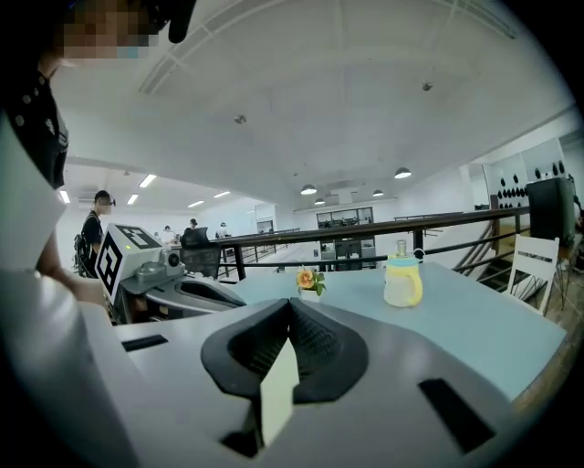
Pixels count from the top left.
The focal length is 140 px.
**Range to the surface at (376, 136)? Use meters. A rough figure will do. Return JSON.**
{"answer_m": 3.1}

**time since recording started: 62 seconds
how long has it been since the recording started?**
it's been 62 seconds since the recording started.

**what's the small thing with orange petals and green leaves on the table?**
a little potted flower

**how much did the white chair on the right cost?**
i can't tell the chair's price from a photo.

**Looking at this photo, what's the depth of the bottle at pixel (401, 279)? Use meters. A rough figure will do. Return JSON.**
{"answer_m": 0.3}

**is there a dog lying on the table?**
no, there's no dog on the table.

